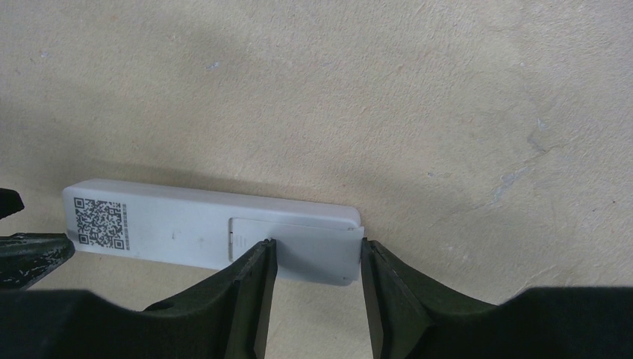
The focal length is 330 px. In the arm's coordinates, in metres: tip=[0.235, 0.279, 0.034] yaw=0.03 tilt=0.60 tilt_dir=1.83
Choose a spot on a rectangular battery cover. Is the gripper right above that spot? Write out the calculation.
Rectangular battery cover: pixel (298, 241)
Spot straight below the gripper: (318, 241)
Gap right in the picture ≈ -0.009 m
Gap up in the picture ≈ -0.001 m
Picture right, in the arm's axes = (cos(yaw), sin(yaw)) = (cos(0.03), sin(0.03)) = (1.000, 0.030)
Picture up, in the arm's axes = (-sin(yaw), cos(yaw)) = (-0.030, 1.000)
Move = gap right × picture right + gap up × picture up = -0.009 × (1.000, 0.030) + (-0.001) × (-0.030, 1.000) = (-0.009, -0.001) m
New position = tip + move = (0.235, 0.279) + (-0.009, -0.001) = (0.226, 0.278) m
Distance to move = √((-0.009)² + (-0.001)²) = 0.009 m
Lined up (within 0.02 m)? 0.009 < 0.02, so yes
